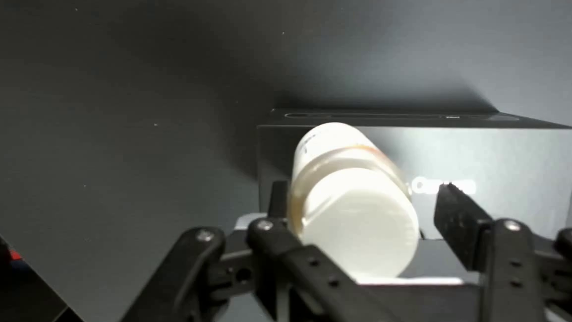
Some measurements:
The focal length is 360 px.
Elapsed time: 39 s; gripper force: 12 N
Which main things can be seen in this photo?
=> A white-capped bottle, a dark box-like object and black gripper fingers
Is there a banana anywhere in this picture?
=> No, there isn't
What is the distance between the camera and pixel x=537, y=74, in cm?
=> 30.8
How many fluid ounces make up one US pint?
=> 16 fluid ounces
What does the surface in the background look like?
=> It is a plain, dark grey surface with a few tiny light specks.
What depth would a depth sensor at the camera report for the bottle seen at x=359, y=223, in cm?
=> 13.8
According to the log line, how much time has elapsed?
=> 39 s
